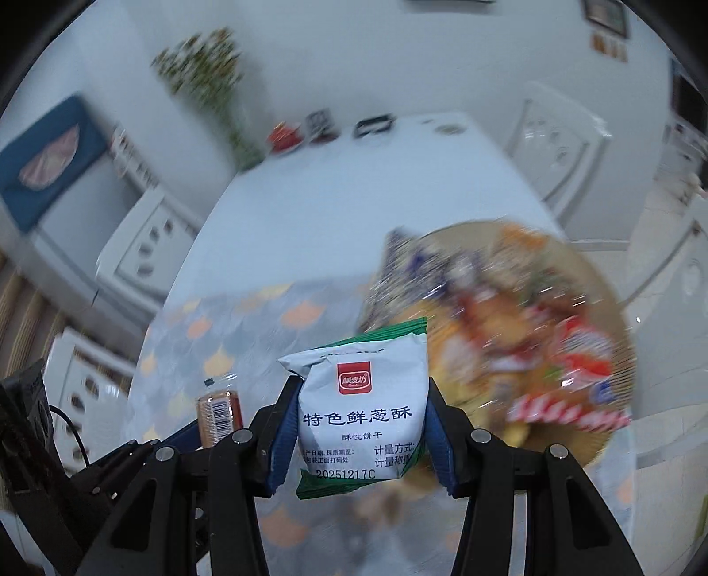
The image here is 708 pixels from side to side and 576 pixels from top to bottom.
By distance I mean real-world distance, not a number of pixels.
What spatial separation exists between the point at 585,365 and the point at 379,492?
0.199m

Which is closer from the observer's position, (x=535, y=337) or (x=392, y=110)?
(x=535, y=337)

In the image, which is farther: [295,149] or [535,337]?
[295,149]

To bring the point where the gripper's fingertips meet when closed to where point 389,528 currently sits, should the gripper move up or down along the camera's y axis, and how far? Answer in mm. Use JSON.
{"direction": "down", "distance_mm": 155}

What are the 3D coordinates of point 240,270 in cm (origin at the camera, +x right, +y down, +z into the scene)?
(-20.0, -7.4, 44.7)

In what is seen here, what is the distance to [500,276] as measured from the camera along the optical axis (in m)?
0.209

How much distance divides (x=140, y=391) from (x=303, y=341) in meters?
0.326

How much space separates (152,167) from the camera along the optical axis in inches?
23.44

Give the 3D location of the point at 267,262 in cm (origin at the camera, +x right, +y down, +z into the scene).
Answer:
(-14.5, -8.5, 43.5)

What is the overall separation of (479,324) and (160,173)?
941 mm

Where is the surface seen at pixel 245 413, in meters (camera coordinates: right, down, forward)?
(-0.126, 0.116, 0.286)

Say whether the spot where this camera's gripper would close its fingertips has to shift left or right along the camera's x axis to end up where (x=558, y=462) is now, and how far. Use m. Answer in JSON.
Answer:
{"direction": "right", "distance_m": 0.059}

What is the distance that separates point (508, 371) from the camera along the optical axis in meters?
0.172

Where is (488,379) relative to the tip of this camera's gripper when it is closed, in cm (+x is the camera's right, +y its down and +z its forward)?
(9.4, 1.1, 4.5)

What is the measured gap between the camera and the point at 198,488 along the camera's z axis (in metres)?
0.060

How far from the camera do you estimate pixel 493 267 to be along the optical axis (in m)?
0.219

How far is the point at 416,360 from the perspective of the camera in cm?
10.7

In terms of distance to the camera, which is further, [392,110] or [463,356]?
[392,110]

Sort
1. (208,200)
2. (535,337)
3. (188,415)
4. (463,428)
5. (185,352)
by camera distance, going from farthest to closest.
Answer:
(208,200), (185,352), (188,415), (535,337), (463,428)

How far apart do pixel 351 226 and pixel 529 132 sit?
1.731 feet

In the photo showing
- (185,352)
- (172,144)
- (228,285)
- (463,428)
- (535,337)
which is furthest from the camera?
(172,144)

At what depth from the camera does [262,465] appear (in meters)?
0.068

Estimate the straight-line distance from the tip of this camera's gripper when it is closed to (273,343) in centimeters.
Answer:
22.4

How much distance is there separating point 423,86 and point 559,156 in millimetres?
448

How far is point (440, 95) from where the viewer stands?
59.0cm

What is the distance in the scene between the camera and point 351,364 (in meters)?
0.108

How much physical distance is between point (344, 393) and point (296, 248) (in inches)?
14.45
